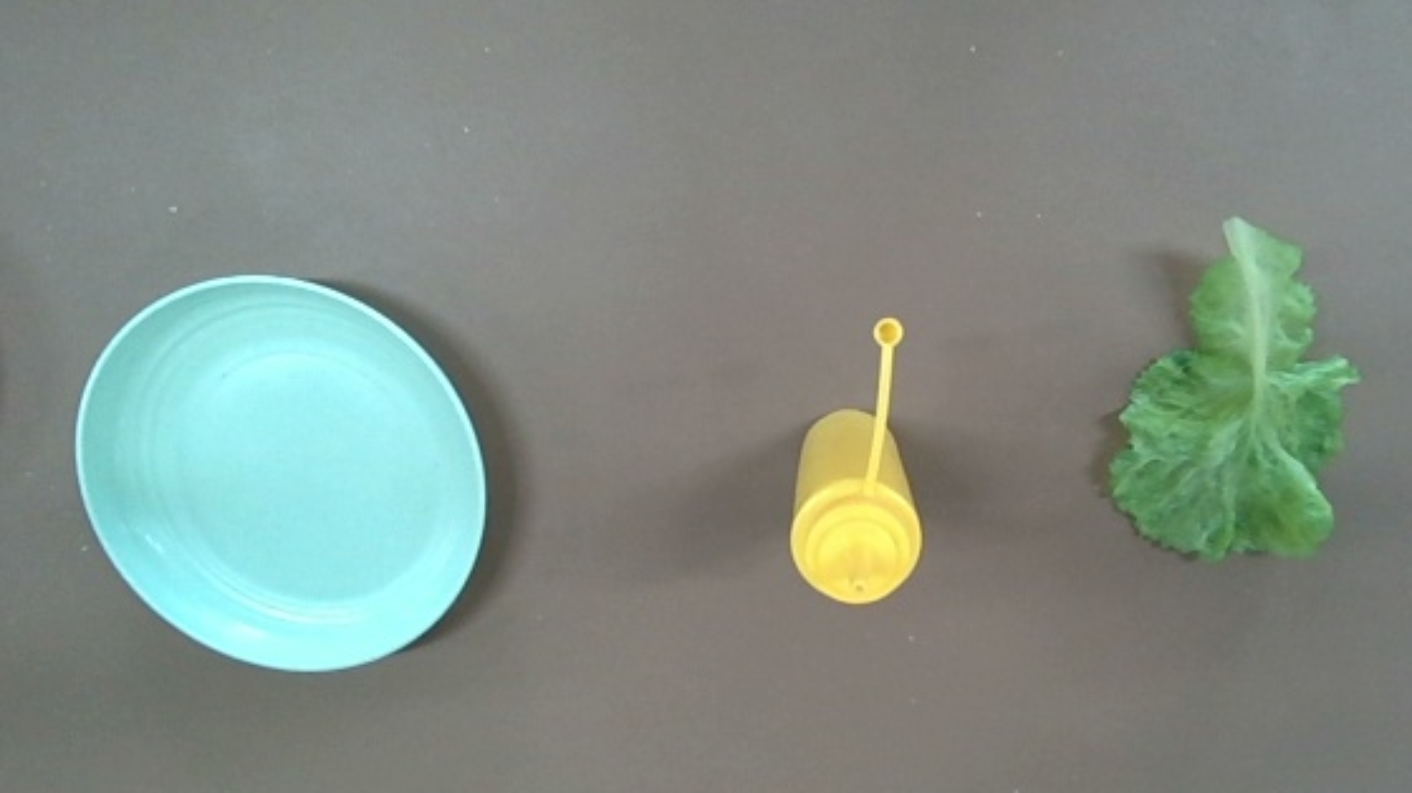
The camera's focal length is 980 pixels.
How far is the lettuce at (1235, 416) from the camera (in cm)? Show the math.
Real size ≈ 16.2 cm
Edges: (1210, 560), (1267, 234)
Size in the image = √((1267 - 1210)² + (560 - 234)²) = 331 px
Distance from the camera = focal length · real size / size in the image = 980 · 16.2 / 331 = 48.0 cm
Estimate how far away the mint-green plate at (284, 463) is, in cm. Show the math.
Real size ≈ 19.8 cm
Edges: (130, 321), (432, 623)
Size in the image = √((432 - 130)² + (623 - 321)²) = 427 px
Distance from the camera = focal length · real size / size in the image = 980 · 19.8 / 427 = 45.4 cm
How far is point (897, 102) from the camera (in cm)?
45.0
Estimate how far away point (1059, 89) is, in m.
0.448
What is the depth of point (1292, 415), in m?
0.473
